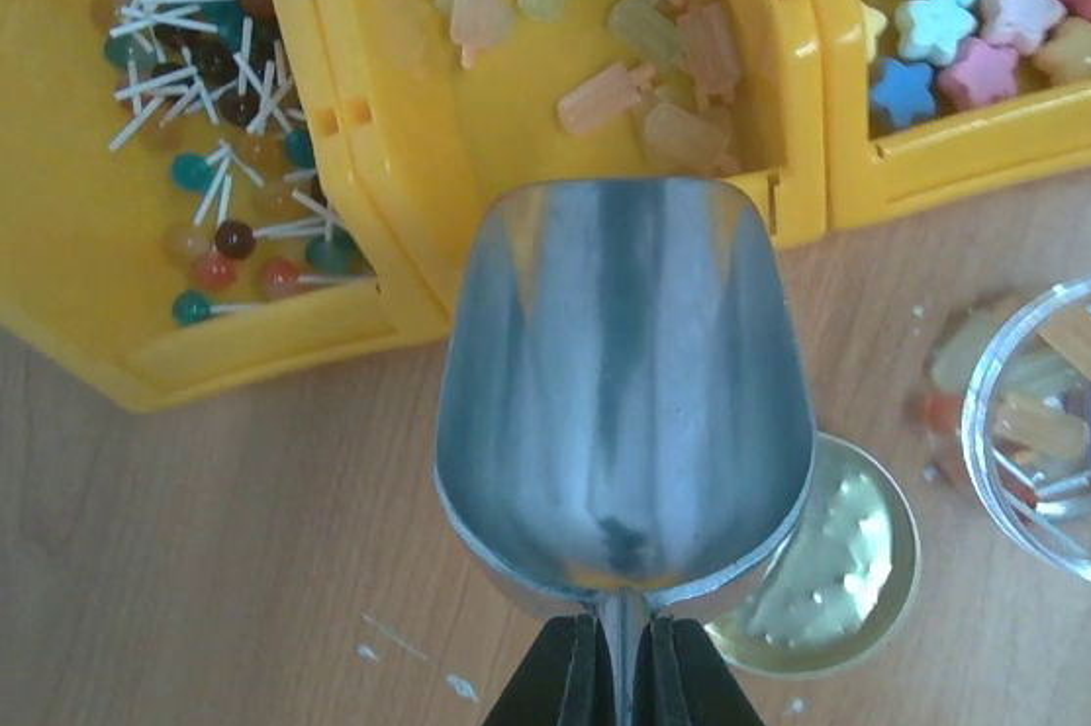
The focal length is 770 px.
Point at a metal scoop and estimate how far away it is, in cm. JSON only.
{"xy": [623, 453], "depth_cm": 10.8}
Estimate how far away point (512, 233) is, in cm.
13.3
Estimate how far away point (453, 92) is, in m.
0.267
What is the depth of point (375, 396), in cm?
28.3
